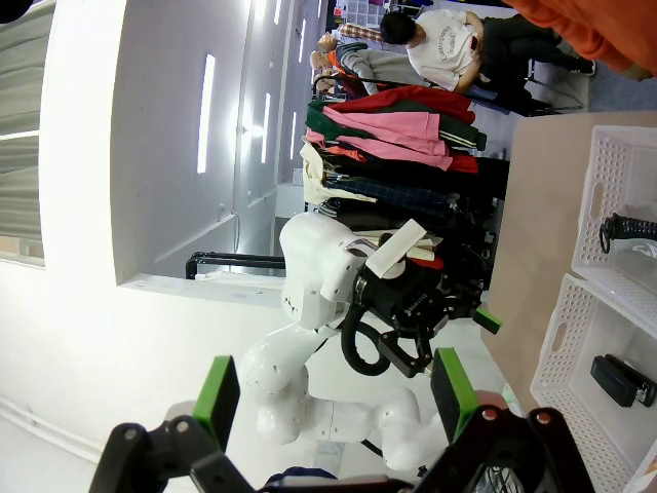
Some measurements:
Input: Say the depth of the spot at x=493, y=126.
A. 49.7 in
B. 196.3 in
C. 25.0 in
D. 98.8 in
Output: D
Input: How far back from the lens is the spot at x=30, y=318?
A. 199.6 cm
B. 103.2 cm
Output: A
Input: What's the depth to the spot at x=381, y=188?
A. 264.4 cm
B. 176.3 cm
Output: B
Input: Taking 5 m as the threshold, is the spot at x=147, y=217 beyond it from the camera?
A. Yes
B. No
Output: B
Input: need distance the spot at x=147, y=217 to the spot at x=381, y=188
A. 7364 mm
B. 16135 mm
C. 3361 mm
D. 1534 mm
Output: D
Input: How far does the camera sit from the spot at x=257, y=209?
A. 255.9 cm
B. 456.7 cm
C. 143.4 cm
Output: B
